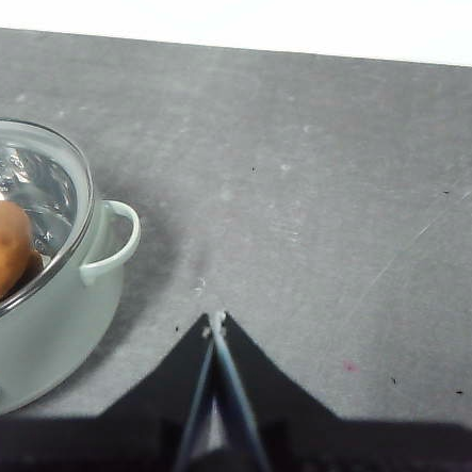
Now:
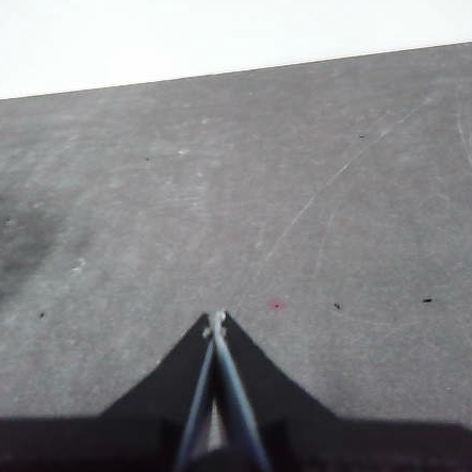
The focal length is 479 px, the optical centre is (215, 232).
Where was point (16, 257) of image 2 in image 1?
[151, 262]
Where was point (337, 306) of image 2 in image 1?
[393, 380]
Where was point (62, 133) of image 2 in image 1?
[175, 110]
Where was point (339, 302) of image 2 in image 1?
[395, 376]
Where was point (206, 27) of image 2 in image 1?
[323, 8]
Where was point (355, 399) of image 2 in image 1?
hidden
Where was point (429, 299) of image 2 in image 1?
[461, 392]
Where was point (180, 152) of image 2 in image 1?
[283, 168]
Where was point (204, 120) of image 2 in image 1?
[306, 127]
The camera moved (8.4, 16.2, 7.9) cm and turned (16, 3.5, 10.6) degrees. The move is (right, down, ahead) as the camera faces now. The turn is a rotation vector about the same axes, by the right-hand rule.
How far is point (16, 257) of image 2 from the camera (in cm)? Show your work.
Match in image 1: (151, 262)
Lens distortion: small
Without the rotation = (151, 262) rotated by (-16, -3.5, -10.6) degrees = (136, 418)
Disparity in y = 418 - 257 = 161 px
Pixels from centre = 418 - 232 = 186 px
Depth = (focal length · move down - pixels from centre · move ahead) / disparity = (479 · 16.2 - 186 · 7.9) / 161 = (7759.8 - 1469.4) / 161 = 6290.4 / 161 = 39.1 cm
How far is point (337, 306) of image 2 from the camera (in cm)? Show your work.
Match in image 1: (393, 380)
Lens distortion: small
Without the rotation = (393, 380) rotated by (-16, -3.5, -10.6) degrees = (420, 499)
Disparity in y = 499 - 306 = 193 px
Pixels from centre = 499 - 232 = 267 px
Depth = (focal length · move down - pixels from centre · move ahead) / disparity = (479 · 16.2 - 267 · 7.9) / 193 = (7759.8 - 2109.3) / 193 = 5650.5 / 193 = 29.3 cm
